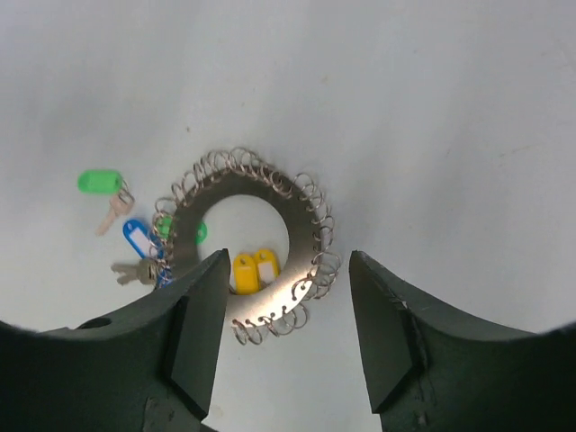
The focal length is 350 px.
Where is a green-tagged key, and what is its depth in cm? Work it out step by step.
Position in the image: (93, 180)
Opposite edges: (100, 169), (100, 193)
Span in pixels = 193 - 169 = 24 px
True span ~ 2.3 cm
Distance from the camera = focal length * true span / span in pixels = 350 * 2.3 / 24 = 33.5 cm
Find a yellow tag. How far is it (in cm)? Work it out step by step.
Position in the image: (247, 279)
Opposite edges: (243, 253), (248, 294)
Span in pixels = sqrt((248 - 243)**2 + (294 - 253)**2) = 41 px
True span ~ 3.5 cm
Distance from the camera = focal length * true span / span in pixels = 350 * 3.5 / 41 = 29.9 cm
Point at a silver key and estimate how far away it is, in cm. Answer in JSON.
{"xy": [145, 272], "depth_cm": 32.7}
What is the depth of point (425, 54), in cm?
28.3
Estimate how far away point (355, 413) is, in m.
0.283
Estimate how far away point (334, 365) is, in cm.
28.8
